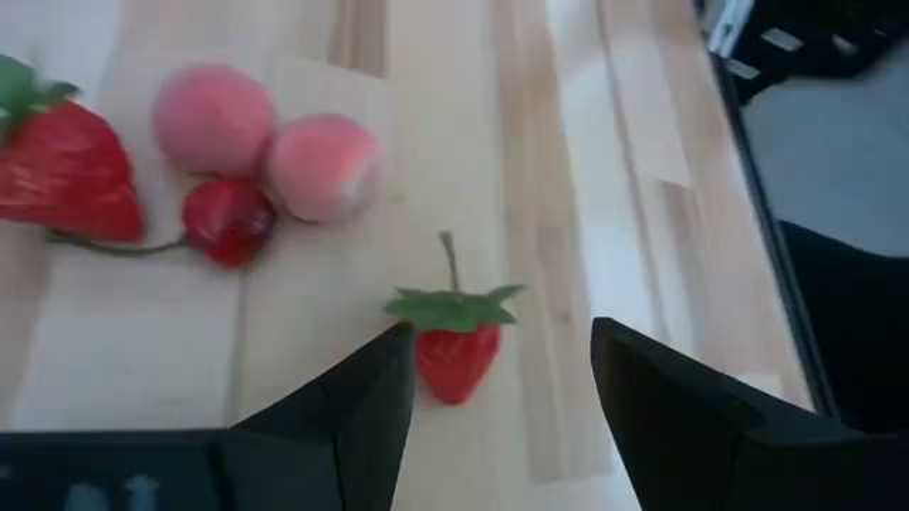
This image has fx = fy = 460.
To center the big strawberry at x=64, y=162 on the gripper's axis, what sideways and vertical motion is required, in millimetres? The alignment correction needed for the big strawberry at x=64, y=162 in the tool frame is 99 mm to the left and 41 mm up.
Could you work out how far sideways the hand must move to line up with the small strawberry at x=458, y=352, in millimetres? For the small strawberry at x=458, y=352: 11 mm to the left.
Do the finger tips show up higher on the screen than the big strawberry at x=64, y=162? No.
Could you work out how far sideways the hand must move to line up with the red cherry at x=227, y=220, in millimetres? For the red cherry at x=227, y=220: 73 mm to the left.
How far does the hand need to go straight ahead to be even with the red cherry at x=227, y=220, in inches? Around 0.9 in forward.
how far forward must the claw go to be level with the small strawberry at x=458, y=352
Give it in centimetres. The small strawberry at x=458, y=352: 2.1 cm.
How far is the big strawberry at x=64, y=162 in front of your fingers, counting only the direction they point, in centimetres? 0.7 cm ahead.
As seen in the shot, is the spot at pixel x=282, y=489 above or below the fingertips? In the shot, the spot at pixel x=282, y=489 is below the fingertips.
